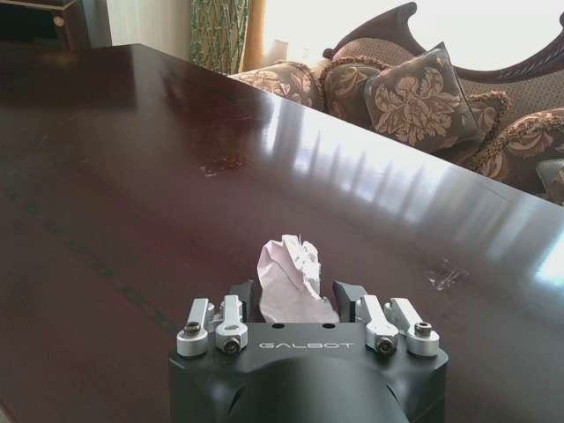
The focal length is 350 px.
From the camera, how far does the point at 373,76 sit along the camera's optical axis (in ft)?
4.425

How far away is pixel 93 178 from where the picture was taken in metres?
0.297

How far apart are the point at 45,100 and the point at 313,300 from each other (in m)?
0.404

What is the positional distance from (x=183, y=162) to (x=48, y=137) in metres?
0.138

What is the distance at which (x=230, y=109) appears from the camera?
464mm

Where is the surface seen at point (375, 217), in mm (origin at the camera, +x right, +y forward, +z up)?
(88, 310, -4)

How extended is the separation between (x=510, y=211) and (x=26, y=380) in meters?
0.414

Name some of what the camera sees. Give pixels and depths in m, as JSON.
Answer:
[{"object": "crumpled white paper wad", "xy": [291, 282], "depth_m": 0.204}]

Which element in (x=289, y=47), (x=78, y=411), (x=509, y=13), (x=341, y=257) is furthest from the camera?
(x=289, y=47)

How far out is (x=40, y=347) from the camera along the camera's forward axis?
0.172 m

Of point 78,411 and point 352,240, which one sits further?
point 352,240

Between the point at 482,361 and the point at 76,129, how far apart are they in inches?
16.15

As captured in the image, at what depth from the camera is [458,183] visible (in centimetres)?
38.6

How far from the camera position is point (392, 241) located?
0.940 ft

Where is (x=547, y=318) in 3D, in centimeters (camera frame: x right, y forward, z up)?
(19.0, 24.1, -7.5)

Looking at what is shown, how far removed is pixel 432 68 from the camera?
123.0cm

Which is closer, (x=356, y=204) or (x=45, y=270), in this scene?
(x=45, y=270)

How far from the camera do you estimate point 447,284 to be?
0.832 feet
